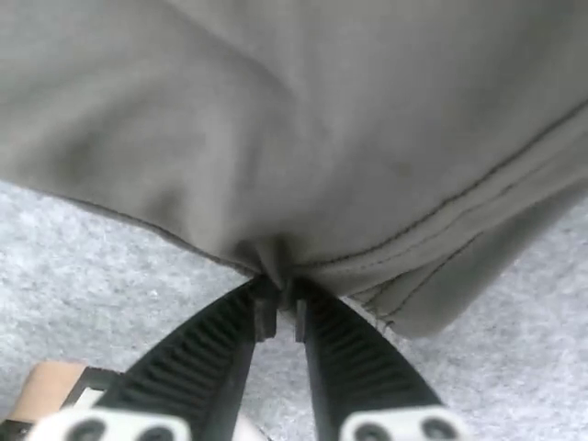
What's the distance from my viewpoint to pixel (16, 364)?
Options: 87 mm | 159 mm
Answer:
159 mm
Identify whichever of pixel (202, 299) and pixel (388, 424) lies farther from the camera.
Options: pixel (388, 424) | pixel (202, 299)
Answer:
pixel (202, 299)
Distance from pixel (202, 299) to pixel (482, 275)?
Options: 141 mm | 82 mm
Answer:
82 mm
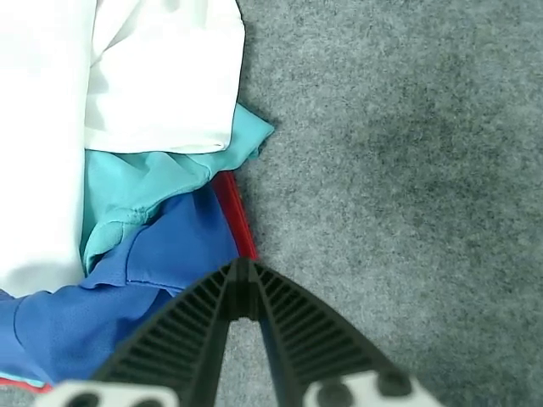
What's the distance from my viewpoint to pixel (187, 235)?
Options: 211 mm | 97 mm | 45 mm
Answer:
211 mm
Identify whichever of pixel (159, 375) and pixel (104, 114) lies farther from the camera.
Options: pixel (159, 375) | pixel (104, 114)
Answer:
pixel (104, 114)
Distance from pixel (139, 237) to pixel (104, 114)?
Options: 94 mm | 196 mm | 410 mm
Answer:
94 mm
